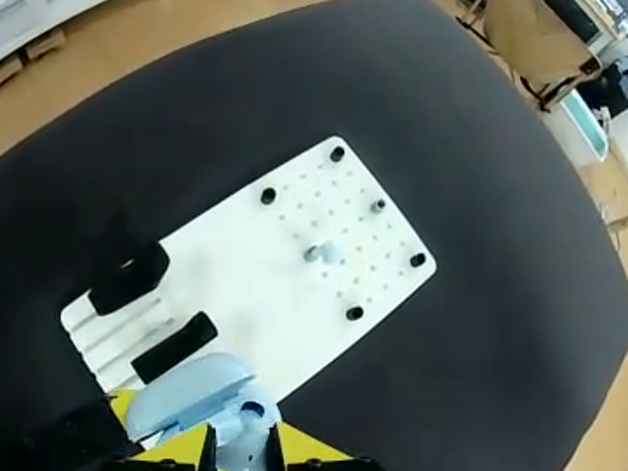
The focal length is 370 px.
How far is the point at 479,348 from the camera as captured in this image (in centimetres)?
33.0

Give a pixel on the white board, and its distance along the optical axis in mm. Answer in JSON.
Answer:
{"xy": [244, 265], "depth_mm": 288}

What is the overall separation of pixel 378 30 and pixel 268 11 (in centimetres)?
123.5

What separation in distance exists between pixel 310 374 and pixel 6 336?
0.866ft

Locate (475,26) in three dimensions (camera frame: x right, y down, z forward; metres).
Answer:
(0.760, -0.965, 1.362)

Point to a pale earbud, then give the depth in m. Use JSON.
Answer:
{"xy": [251, 412], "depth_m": 0.104}

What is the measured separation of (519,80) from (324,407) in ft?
5.601

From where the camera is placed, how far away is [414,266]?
1.071ft

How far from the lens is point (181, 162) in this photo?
0.309 metres

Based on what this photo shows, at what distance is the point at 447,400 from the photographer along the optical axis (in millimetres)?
306

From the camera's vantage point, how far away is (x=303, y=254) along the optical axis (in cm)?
30.3

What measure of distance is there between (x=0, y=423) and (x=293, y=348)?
26.8cm

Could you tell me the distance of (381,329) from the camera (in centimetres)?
30.8

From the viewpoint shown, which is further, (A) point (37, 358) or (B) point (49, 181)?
(B) point (49, 181)

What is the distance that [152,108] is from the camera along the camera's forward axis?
1.048 ft

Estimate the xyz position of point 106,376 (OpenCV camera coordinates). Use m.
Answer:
(-0.156, 0.104, 0.232)

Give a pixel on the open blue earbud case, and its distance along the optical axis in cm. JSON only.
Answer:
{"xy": [183, 393], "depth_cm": 10.5}

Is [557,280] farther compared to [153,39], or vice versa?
[153,39]

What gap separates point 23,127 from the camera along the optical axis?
1002mm

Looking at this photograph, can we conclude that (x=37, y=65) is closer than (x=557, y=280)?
No
